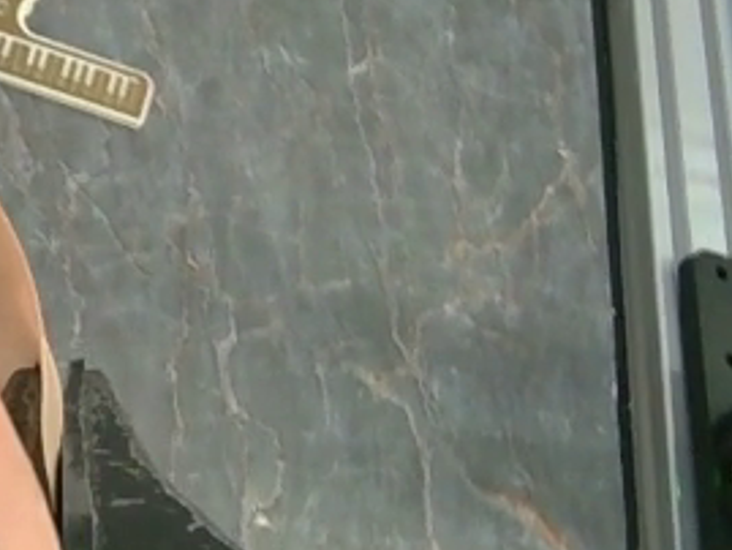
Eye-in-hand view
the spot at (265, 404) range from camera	0.429 meters
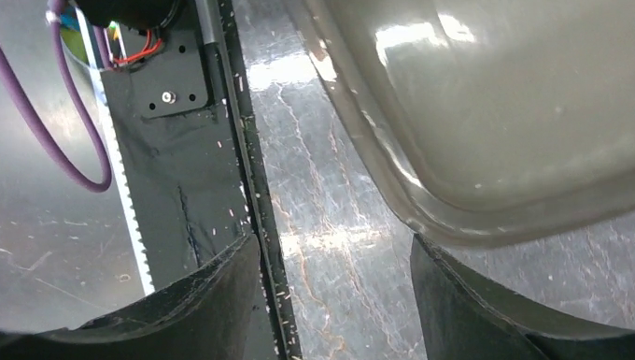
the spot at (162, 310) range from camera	0.082 meters
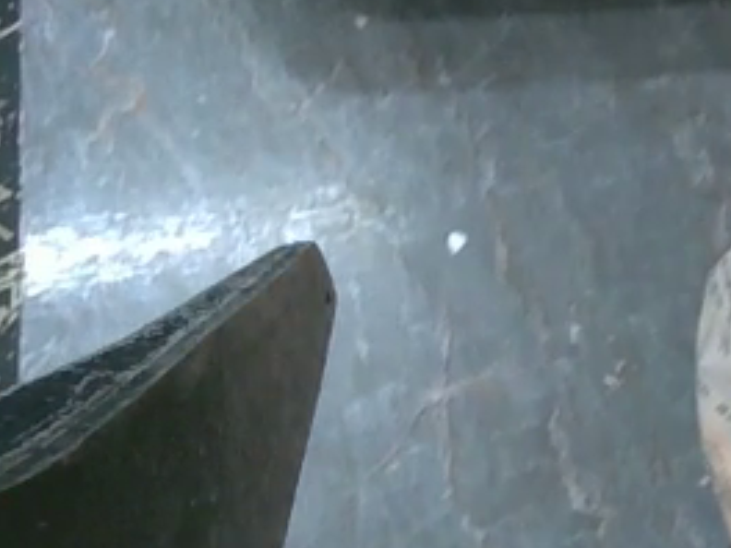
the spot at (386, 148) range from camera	0.466 meters
